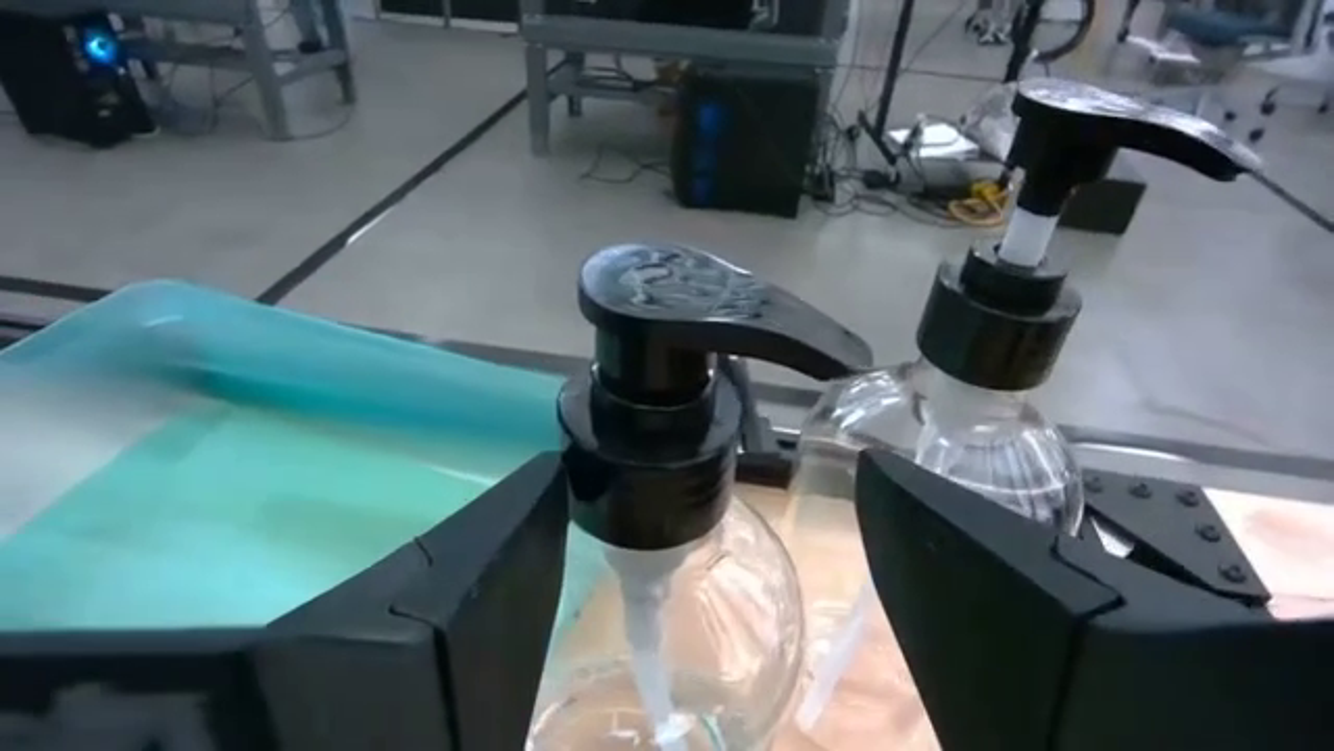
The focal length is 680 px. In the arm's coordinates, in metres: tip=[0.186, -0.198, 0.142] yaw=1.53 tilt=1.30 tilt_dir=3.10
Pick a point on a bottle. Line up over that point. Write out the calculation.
Bottle: at (674, 658)
Where the gripper would land: (729, 489)
Offset right in the image ≈ -0.008 m
Offset up in the image ≈ -0.010 m
Image right, in the arm's axes = (cos(yaw), sin(yaw)) = (cos(1.53), sin(1.53)) = (0.041, 0.999)
Image up, in the arm's axes = (-sin(yaw), cos(yaw)) = (-0.999, 0.041)
Move = offset right × image right + offset up × image up = -0.008 × (0.041, 0.999) + (-0.010) × (-0.999, 0.041) = (0.010, -0.008) m
Goal = tip + move = (0.186, -0.198) + (0.010, -0.008) = (0.196, -0.206) m
Distance to move = √(0.010² + (-0.008)²) = 0.013 m
Lined up before the move (within 0.02 m)? 0.013 < 0.02, so yes
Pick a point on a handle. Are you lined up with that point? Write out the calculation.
Handle: at (678, 309)
Where the gripper would land: (729, 489)
Offset right in the image ≈ -0.008 m
Offset up in the image ≈ 0.001 m
Image right, in the arm's axes = (cos(yaw), sin(yaw)) = (cos(1.53), sin(1.53)) = (0.041, 0.999)
Image up, in the arm's axes = (-sin(yaw), cos(yaw)) = (-0.999, 0.041)
Move = offset right × image right + offset up × image up = -0.008 × (0.041, 0.999) + 0.001 × (-0.999, 0.041) = (-0.001, -0.008) m
Goal = tip + move = (0.186, -0.198) + (-0.001, -0.008) = (0.185, -0.206) m
Distance to move = √((-0.001)² + (-0.008)²) = 0.008 m
Lined up (within 0.02 m)? 0.008 < 0.02, so yes
